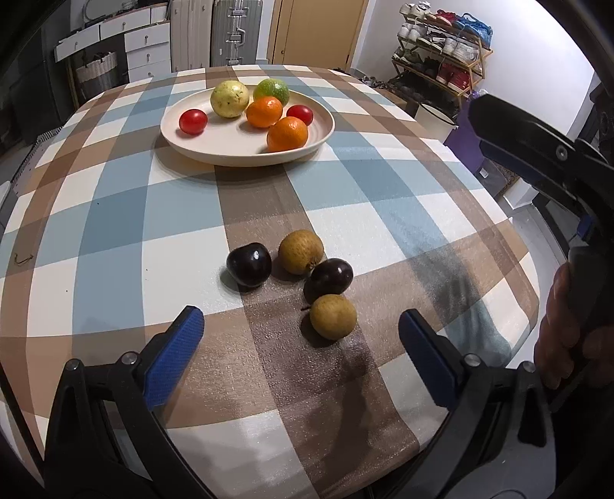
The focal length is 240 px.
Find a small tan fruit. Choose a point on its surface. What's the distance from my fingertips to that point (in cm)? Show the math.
Where the fingertips would meet: at (300, 303), depth ≈ 13.1 cm
Small tan fruit: at (333, 312), depth ≈ 13.8 cm
Forward = object depth - fingertip depth = 13.8 - 13.1 = 0.7 cm
Right of the fingertips ≈ 2.0 cm
Down from the fingertips ≈ 0.8 cm
Distance = √(forward² + right² + down²) = √(0.7² + 2.0² + 0.8²) = 2.3 cm
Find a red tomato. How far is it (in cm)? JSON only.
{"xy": [192, 122], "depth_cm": 24.0}
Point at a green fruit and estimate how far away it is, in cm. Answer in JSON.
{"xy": [273, 87], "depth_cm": 27.8}
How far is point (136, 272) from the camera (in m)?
0.152
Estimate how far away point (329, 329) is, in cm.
13.7
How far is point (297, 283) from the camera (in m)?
0.175
